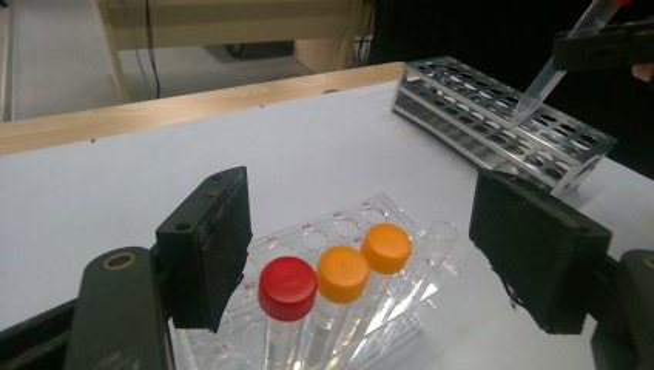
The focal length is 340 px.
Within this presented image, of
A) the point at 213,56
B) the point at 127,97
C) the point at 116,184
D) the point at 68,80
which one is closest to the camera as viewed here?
the point at 116,184

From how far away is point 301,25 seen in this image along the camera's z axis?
1.696m

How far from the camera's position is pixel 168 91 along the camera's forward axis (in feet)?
5.821

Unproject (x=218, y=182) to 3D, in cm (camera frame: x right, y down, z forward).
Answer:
(-2.9, -0.1, 8.8)

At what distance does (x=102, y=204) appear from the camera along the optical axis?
0.948 ft

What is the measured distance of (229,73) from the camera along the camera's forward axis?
6.677 feet

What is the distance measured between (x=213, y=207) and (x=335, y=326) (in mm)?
101

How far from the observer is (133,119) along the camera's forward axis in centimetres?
42.4

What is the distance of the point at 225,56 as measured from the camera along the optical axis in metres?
2.227

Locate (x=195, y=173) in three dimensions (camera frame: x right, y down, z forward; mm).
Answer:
(-133, -12, 337)

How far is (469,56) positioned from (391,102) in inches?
32.02

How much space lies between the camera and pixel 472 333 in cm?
24.9

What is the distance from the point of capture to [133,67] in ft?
6.109

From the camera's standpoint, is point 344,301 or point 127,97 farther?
point 127,97

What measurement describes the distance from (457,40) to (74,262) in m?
1.275

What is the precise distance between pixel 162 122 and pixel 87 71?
1.847 metres

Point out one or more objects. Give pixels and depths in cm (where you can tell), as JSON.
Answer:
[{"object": "red-capped tube", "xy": [287, 287], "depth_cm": 11.4}, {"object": "metal rack", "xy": [502, 128]}]

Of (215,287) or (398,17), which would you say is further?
(398,17)
